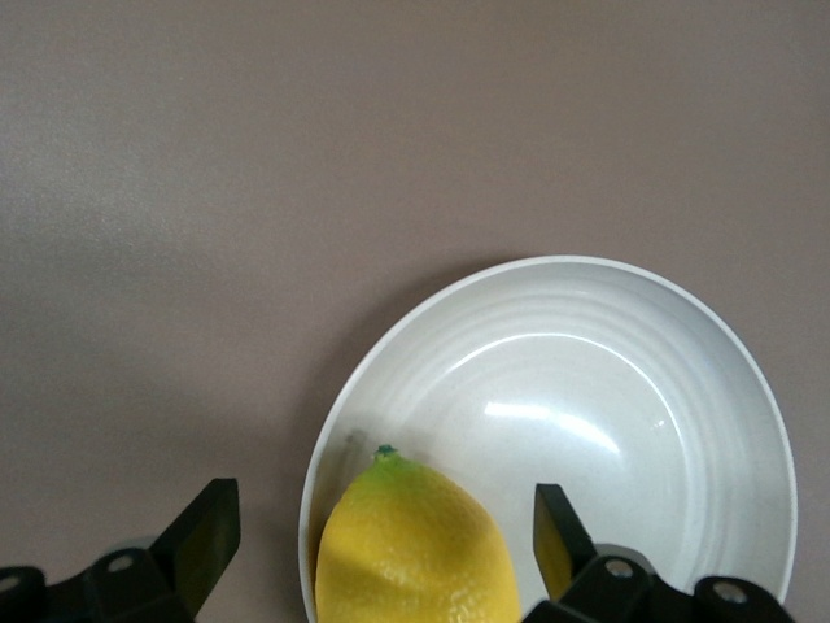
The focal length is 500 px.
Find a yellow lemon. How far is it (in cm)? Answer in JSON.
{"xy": [415, 553], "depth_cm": 13.6}
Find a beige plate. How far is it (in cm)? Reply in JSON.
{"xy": [610, 390], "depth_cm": 20.4}
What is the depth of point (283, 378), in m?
0.186
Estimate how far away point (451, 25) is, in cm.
20.1
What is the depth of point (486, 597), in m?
0.136
